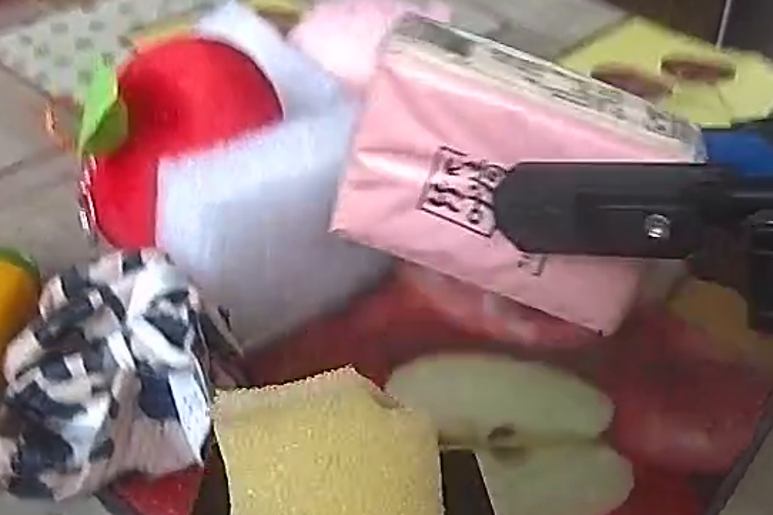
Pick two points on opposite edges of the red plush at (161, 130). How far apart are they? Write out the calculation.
Actual size ≈ 6.1 cm
Edges: (88, 204), (241, 51)
Size in the image = √((241 - 88)² + (204 - 51)²) = 216 px
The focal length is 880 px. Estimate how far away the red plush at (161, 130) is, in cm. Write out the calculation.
Depth = focal length × actual size / size in the image = 880 × 6.1 / 216 = 24.9 cm
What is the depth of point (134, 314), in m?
0.190
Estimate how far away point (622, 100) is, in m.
0.183
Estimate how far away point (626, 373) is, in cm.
23.4
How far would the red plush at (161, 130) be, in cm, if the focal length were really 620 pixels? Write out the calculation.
Depth = focal length × actual size / size in the image = 620 × 6.1 / 216 = 17.5 cm
